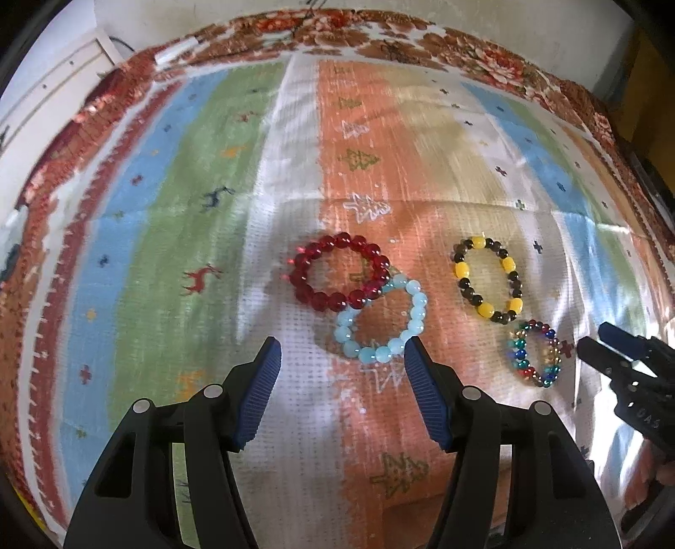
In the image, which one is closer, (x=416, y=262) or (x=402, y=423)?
(x=402, y=423)

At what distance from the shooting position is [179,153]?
249mm

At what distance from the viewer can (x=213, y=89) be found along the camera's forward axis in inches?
12.95

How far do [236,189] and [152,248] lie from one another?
0.099 meters

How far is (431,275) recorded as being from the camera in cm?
20.4

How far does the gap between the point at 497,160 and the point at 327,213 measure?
0.846 ft

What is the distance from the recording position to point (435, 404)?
0.077 m

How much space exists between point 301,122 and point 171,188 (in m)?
0.178

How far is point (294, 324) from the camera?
177 millimetres

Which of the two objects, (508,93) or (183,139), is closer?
(183,139)

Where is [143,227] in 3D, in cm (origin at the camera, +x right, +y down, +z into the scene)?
(-20.0, -5.2, 20.1)

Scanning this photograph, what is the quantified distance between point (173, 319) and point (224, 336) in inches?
1.89

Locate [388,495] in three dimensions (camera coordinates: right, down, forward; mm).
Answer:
(32, 147, 129)

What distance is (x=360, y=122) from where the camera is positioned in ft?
0.956

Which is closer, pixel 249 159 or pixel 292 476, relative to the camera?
pixel 292 476

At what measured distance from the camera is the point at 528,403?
0.159 metres

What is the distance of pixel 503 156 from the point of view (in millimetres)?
293
